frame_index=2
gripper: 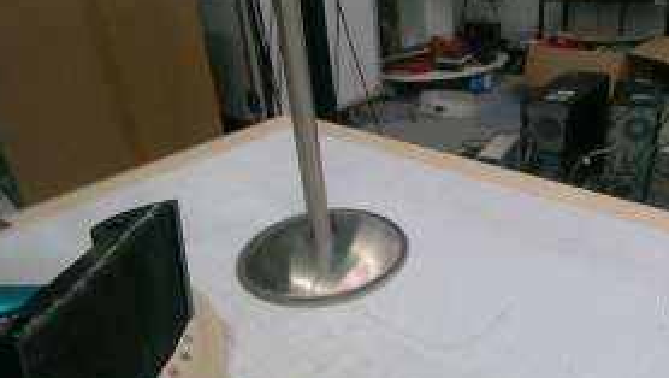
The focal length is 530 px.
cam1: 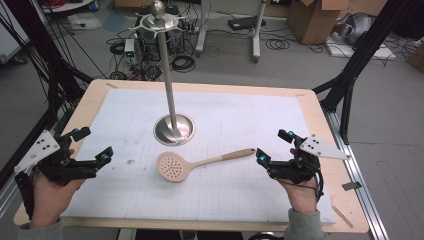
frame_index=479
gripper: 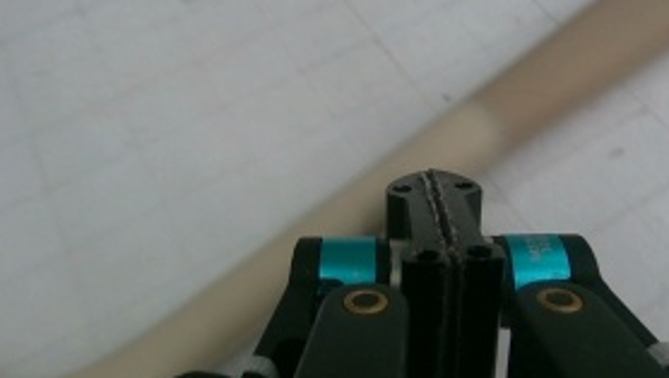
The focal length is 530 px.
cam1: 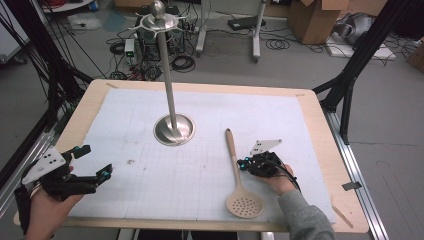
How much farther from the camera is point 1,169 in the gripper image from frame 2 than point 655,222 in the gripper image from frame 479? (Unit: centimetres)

220.3 cm

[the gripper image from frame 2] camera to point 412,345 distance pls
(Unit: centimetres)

33.9 cm

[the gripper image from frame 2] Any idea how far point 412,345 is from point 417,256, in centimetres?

10.5 cm

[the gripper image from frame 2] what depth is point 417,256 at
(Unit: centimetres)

43.1 cm

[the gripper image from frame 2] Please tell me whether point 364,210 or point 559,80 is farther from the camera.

point 559,80

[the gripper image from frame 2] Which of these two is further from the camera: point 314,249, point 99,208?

point 99,208

